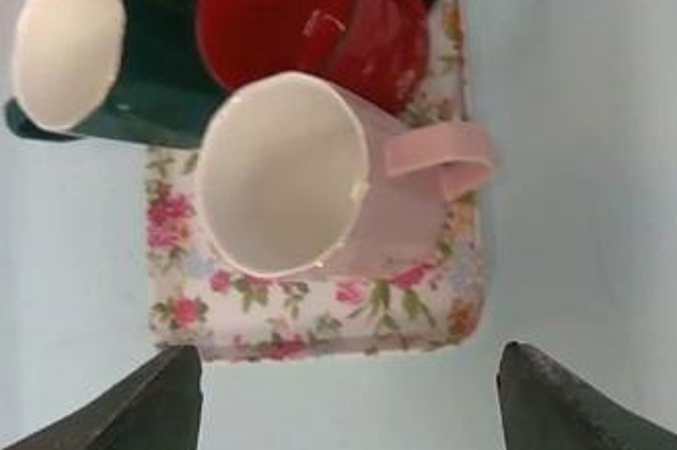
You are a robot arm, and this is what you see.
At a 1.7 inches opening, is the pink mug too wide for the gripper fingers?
yes
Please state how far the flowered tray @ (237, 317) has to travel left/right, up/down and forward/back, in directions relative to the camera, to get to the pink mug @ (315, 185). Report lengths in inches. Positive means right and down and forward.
[2.0, -2.6, -3.8]
